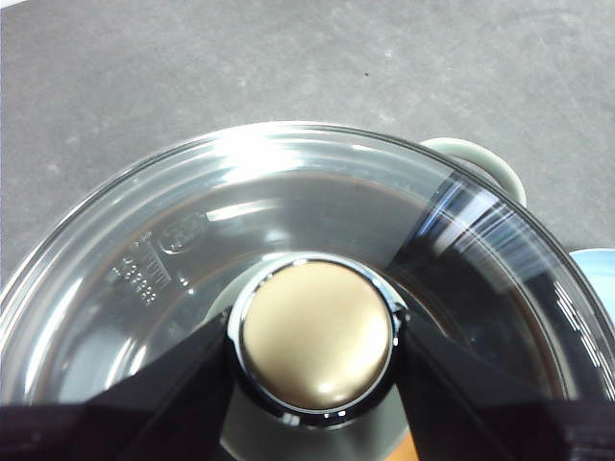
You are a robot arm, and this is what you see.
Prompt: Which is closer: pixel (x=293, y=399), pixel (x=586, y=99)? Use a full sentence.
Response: Of the two, pixel (x=293, y=399) and pixel (x=586, y=99), the one nearest the camera is pixel (x=293, y=399).

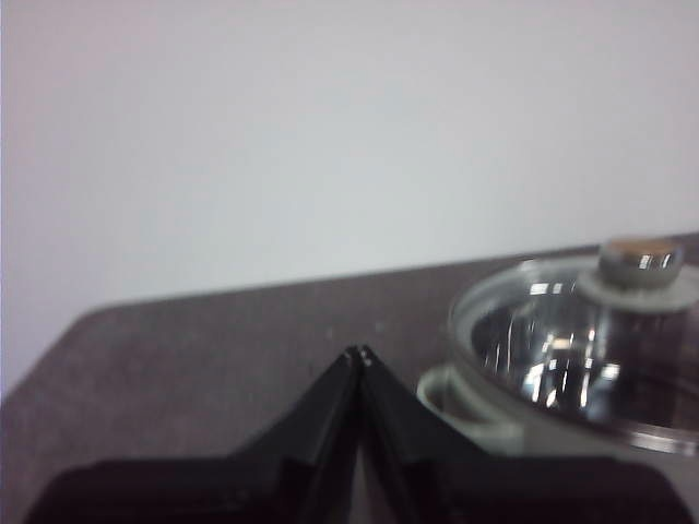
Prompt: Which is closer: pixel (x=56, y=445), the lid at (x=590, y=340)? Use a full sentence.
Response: Of the two, pixel (x=56, y=445) and the lid at (x=590, y=340), the one nearest the camera is the lid at (x=590, y=340).

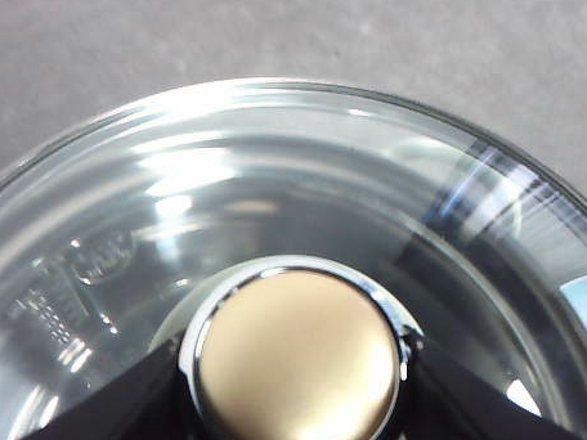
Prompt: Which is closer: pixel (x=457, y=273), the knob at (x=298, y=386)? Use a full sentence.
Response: Of the two, pixel (x=457, y=273) and the knob at (x=298, y=386), the one nearest the camera is the knob at (x=298, y=386).

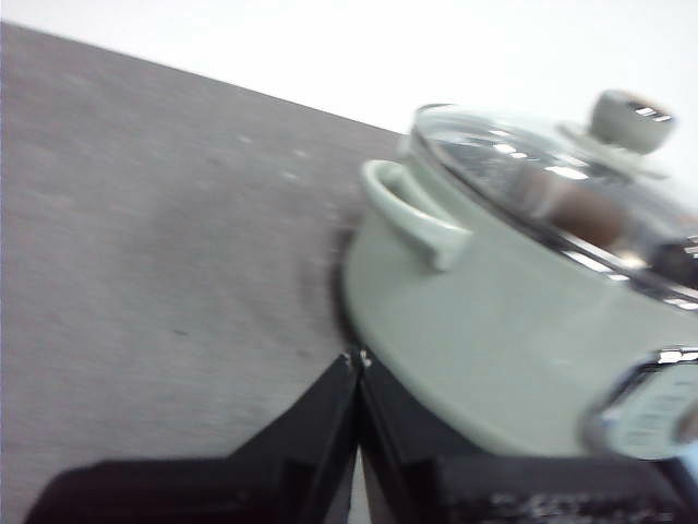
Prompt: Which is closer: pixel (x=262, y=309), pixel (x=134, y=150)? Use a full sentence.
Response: Of the two, pixel (x=262, y=309) and pixel (x=134, y=150), the one nearest the camera is pixel (x=262, y=309).

